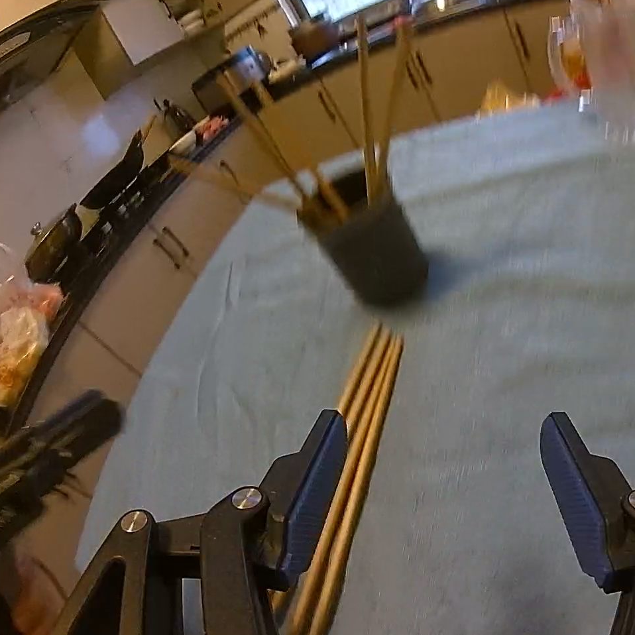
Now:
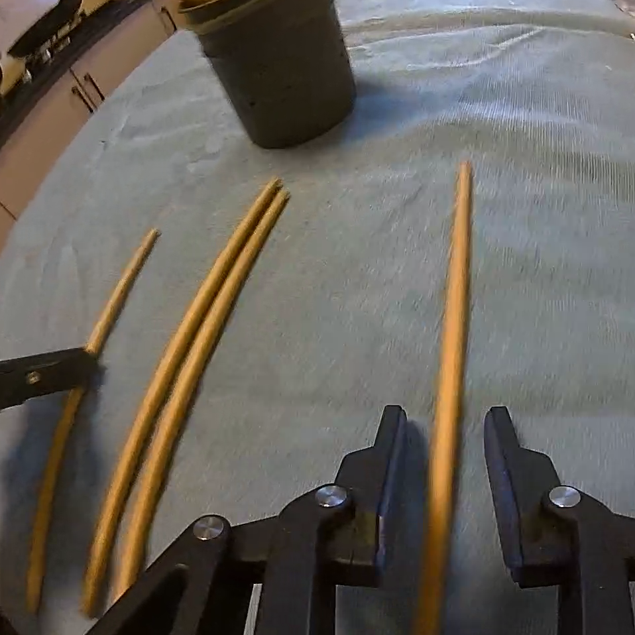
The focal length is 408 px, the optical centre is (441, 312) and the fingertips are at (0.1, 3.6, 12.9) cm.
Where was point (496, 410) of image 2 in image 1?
[556, 415]
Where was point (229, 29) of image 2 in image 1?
[341, 239]
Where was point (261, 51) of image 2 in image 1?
[364, 250]
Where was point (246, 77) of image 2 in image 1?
[355, 265]
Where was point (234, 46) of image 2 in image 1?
[344, 247]
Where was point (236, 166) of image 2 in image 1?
[353, 321]
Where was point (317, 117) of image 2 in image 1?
[406, 286]
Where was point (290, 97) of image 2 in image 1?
[386, 275]
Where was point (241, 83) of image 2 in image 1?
[351, 269]
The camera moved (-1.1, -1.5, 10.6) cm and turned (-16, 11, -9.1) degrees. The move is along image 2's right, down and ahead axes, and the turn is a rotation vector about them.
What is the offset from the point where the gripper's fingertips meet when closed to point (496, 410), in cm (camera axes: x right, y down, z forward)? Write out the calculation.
Match in image 1: (556, 415)
Lens distortion: too large to triangulate
Depth by eye ~ 12.1 cm
Right of the camera = (x - centre x) * depth / focal length = (496 - 441) * 12.1 / 408 = 1.6 cm
Down from the camera = (y - centre y) * depth / focal length = (410 - 312) * 12.1 / 408 = 2.9 cm
From the fingertips = (right, down, depth) - fingertips = (1.6, 2.9, 12.1) - (0.1, 3.6, 12.9) = (1.5, -0.7, -0.8) cm
Between the fingers? yes
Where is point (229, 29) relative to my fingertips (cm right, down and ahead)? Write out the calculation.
Match in image 1: (341, 239)
Lens distortion: too large to triangulate
Depth by eye ~ 13.2 cm
Right of the camera ~ -9.6 cm
Down from the camera ~ -12.8 cm
From the fingertips = (right, down, depth) - fingertips = (-9.6, -12.8, 13.2) - (0.1, 3.6, 12.9) = (-9.7, -16.4, 0.3) cm
Between the fingers? no
